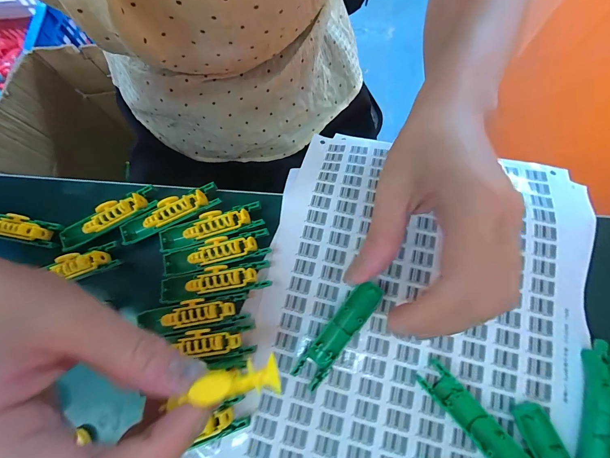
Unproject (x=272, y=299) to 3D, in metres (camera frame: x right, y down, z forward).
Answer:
(-0.024, 0.050, 0.192)

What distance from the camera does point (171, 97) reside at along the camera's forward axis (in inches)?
11.82

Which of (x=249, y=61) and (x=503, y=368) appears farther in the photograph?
(x=249, y=61)

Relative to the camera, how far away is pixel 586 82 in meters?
0.372

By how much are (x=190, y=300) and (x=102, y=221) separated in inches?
3.72

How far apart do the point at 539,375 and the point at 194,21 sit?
336 mm

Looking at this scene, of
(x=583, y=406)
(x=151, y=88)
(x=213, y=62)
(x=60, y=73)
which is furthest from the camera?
(x=60, y=73)

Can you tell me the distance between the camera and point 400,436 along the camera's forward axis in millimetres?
168

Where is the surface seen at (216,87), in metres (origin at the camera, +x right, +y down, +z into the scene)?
(-0.100, -0.158, 0.304)

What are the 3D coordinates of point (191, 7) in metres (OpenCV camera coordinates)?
(-0.078, -0.151, 0.185)

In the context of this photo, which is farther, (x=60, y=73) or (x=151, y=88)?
(x=60, y=73)

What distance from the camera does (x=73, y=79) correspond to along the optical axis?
0.703 m

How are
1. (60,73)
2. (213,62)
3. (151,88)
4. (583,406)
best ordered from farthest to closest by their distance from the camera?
(60,73) → (151,88) → (213,62) → (583,406)

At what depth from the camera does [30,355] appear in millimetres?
89

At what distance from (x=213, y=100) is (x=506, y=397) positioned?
0.363 metres

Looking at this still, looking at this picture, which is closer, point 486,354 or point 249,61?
point 486,354

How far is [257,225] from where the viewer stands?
199 millimetres

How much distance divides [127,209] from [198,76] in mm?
176

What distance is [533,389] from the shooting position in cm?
17.0

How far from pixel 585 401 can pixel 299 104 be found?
1.165 ft

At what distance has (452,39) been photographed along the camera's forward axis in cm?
18.4

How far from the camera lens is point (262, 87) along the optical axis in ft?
1.004

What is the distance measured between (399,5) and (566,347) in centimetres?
150.3
